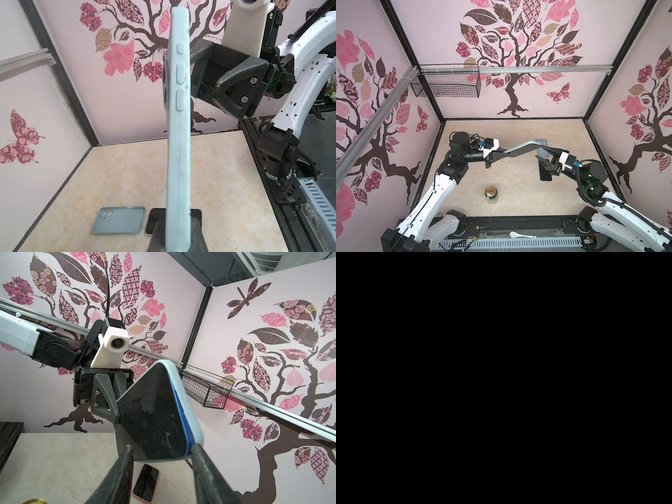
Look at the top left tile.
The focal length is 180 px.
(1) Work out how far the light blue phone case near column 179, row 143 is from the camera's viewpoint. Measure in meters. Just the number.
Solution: 0.082
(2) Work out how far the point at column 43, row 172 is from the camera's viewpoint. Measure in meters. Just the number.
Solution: 0.689
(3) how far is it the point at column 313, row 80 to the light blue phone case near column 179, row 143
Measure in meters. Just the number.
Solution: 0.487
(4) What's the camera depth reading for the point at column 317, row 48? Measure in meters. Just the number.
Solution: 0.358
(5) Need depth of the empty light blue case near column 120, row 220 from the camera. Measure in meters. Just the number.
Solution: 0.520
